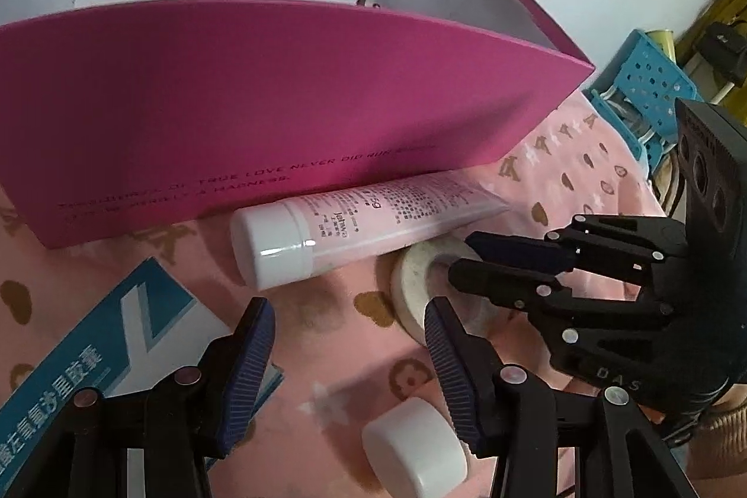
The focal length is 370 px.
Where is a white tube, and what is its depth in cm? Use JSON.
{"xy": [291, 240], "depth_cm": 12.6}
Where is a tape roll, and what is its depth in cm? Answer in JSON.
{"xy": [419, 277], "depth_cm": 16.7}
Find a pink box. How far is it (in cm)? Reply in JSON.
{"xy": [166, 50], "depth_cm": 7.2}
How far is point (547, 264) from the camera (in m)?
0.165
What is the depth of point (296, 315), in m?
0.145
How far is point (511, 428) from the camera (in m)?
0.061
